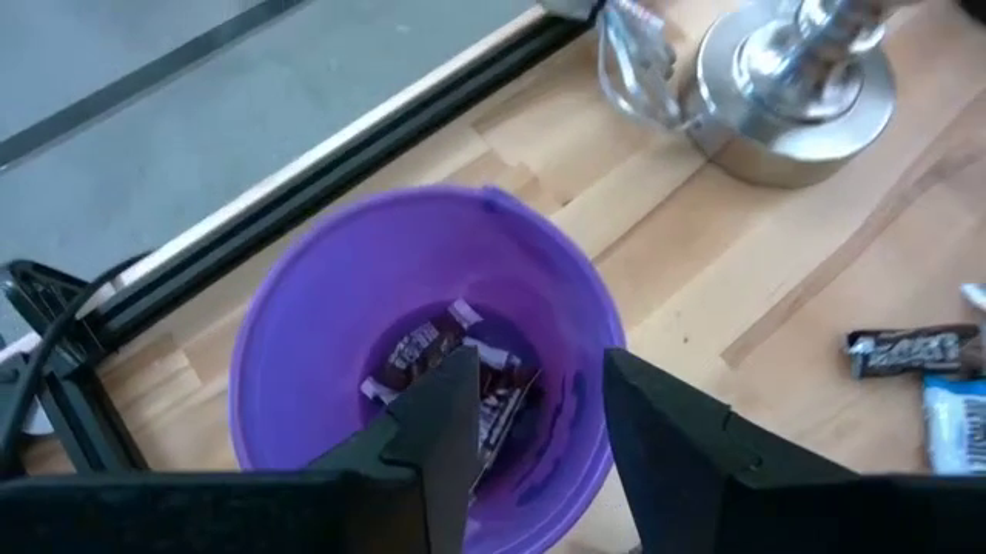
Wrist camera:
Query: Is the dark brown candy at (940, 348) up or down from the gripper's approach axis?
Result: down
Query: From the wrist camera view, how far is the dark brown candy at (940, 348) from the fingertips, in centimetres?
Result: 30 cm
